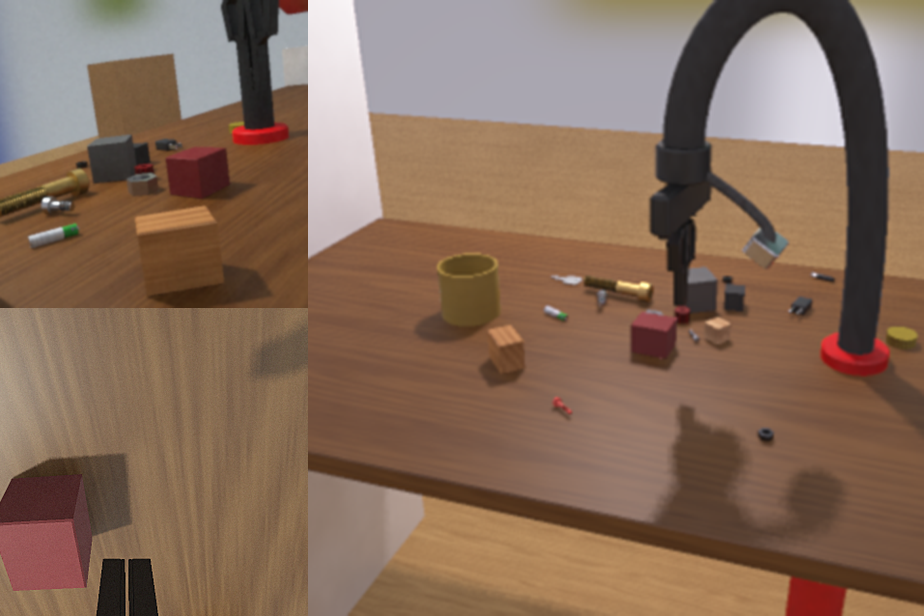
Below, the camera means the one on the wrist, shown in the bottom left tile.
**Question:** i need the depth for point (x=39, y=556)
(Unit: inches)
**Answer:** 7.7in.

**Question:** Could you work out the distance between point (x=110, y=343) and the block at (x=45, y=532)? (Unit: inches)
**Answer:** 4.1in.

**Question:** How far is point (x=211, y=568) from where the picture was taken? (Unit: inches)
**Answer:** 10.7in.

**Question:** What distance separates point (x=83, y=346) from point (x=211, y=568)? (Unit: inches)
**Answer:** 7.2in.

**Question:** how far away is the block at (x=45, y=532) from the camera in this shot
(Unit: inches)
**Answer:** 7.3in.

